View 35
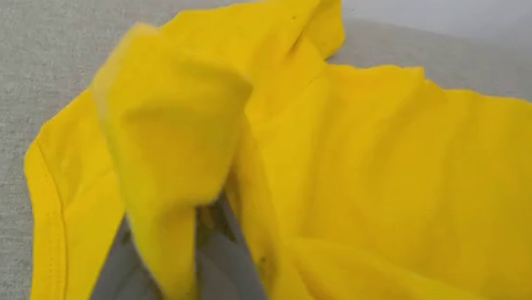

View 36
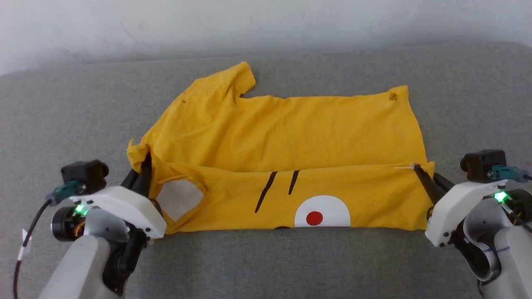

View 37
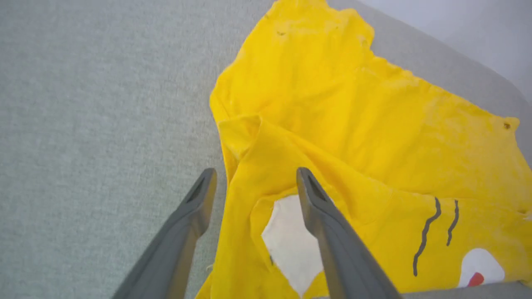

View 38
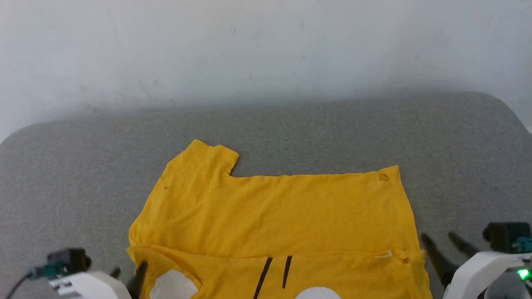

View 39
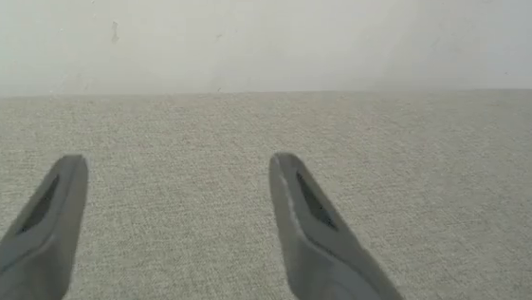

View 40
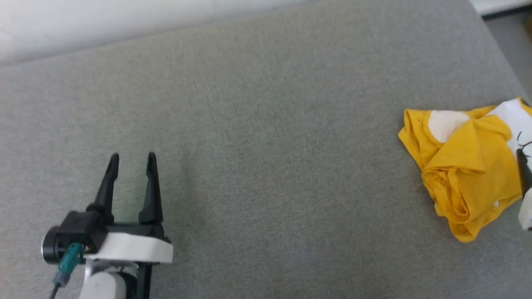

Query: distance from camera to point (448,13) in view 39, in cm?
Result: Around 60.7 cm.
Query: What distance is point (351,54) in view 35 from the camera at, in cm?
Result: I'd say 33.5 cm.
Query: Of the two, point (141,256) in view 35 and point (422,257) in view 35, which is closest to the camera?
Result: Point (141,256) in view 35 is in front.
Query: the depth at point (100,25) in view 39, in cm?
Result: Estimated at 41.5 cm.
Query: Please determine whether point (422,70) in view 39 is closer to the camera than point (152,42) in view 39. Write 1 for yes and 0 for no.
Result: 0
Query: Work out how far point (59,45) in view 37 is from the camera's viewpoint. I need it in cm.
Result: About 15.8 cm.
